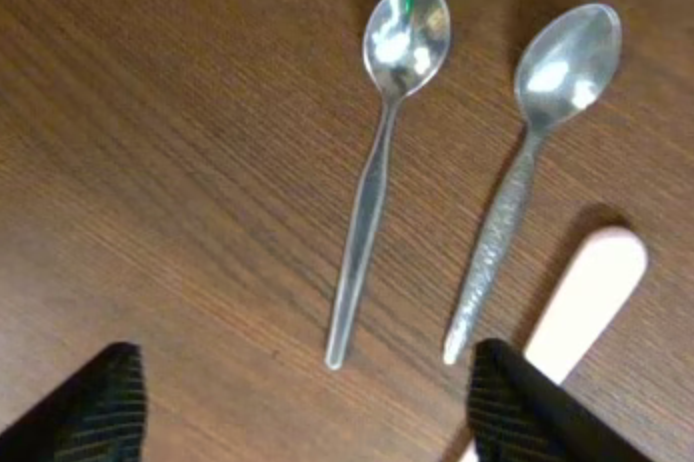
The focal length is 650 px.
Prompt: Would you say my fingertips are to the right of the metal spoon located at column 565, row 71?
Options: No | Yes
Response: No

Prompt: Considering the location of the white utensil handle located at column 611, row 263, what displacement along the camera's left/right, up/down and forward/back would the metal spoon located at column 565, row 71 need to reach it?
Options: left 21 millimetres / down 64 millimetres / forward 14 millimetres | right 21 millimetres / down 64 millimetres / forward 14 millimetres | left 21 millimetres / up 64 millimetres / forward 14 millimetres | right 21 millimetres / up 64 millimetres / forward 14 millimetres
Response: right 21 millimetres / down 64 millimetres / forward 14 millimetres

